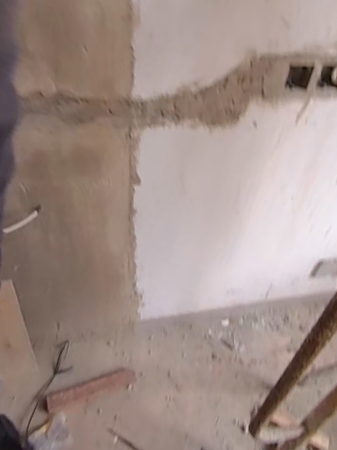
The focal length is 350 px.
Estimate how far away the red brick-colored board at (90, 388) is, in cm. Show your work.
Edges: (44, 405), (135, 373)
Physical size: about 37.5 cm
Size in the image = sqrt((135 - 44)^2 + (405 - 373)^2) = 96 px
Distance = focal length * physical size / size in the image = 350 * 37.5 / 96 = 136.7 cm
